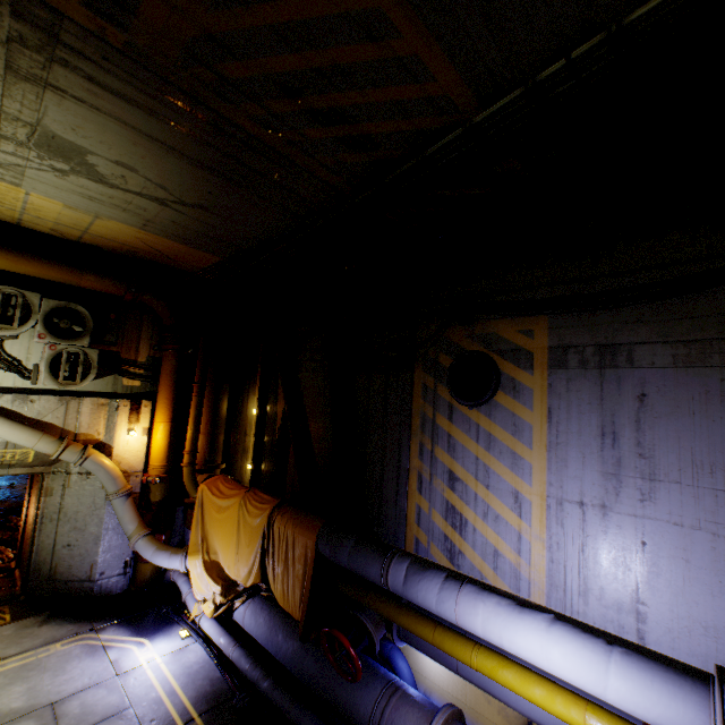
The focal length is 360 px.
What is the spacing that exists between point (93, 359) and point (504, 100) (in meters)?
8.13

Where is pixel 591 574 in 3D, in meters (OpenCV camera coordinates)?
(2.59, 2.40, 4.09)

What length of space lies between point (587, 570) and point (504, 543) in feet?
3.09

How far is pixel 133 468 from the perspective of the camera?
7.90 m

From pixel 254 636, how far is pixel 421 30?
8196 mm

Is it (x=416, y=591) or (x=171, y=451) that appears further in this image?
(x=171, y=451)

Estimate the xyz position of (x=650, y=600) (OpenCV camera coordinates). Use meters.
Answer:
(2.97, 2.45, 3.73)

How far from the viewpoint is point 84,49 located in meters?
3.11

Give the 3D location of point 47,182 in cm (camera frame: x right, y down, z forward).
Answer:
(-456, -259, 524)

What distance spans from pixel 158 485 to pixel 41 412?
2.63 metres

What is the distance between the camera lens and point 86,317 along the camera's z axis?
23.7 feet

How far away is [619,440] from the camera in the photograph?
13.4 feet

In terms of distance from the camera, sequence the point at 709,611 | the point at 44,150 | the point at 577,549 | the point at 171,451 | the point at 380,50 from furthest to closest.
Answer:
1. the point at 171,451
2. the point at 44,150
3. the point at 577,549
4. the point at 709,611
5. the point at 380,50

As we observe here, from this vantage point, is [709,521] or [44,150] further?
[44,150]

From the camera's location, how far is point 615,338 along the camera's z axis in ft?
13.9

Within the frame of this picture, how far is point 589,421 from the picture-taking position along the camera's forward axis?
4.29m

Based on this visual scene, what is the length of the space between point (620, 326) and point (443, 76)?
10.7 feet

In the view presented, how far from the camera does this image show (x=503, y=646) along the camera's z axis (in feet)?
11.6

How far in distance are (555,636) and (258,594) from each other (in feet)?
16.9

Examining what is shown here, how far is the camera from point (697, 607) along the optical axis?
3498mm

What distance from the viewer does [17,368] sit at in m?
6.86

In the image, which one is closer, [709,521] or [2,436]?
[709,521]

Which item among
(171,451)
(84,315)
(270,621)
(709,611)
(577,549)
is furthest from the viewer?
(171,451)
